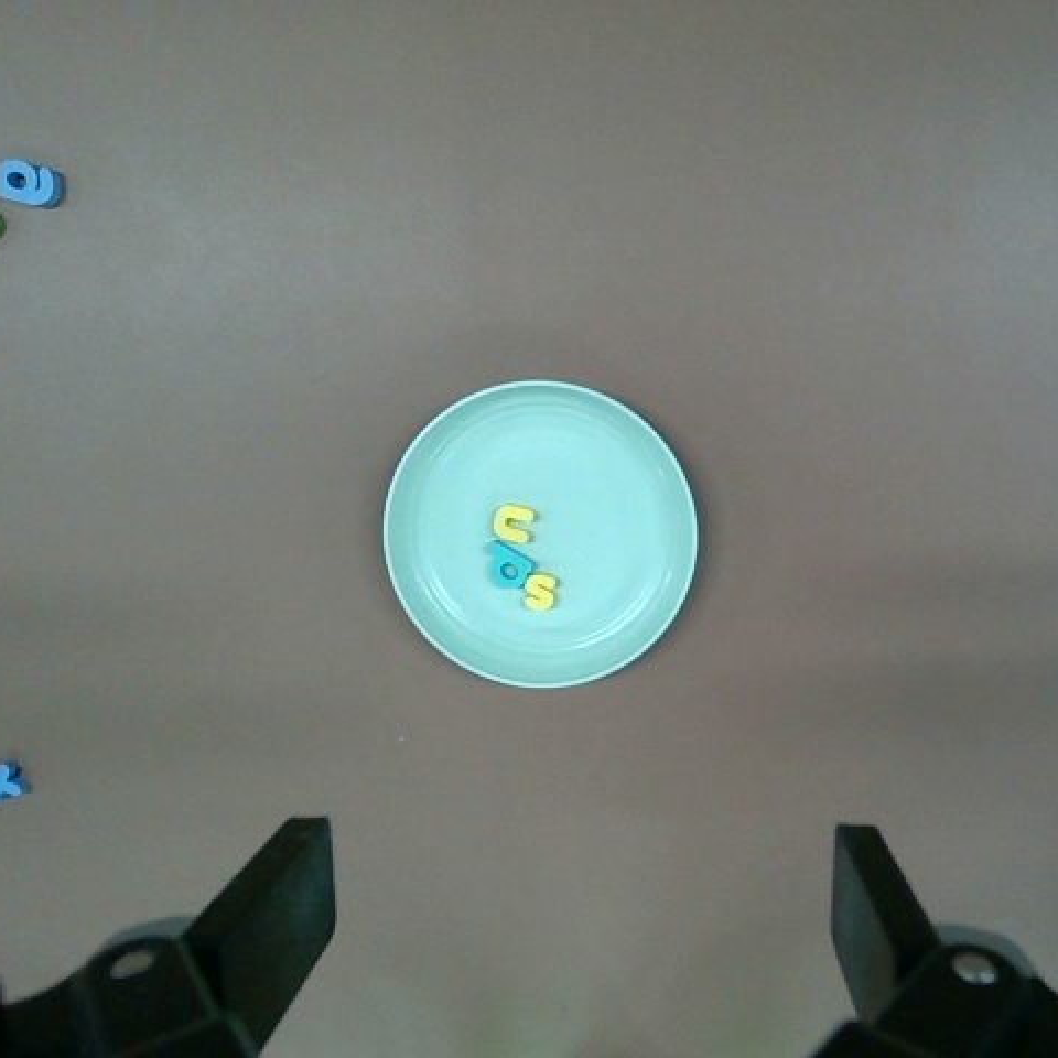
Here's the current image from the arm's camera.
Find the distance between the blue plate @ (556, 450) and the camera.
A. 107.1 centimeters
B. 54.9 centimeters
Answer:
B
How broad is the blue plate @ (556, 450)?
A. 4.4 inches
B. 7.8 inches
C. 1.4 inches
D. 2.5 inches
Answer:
B
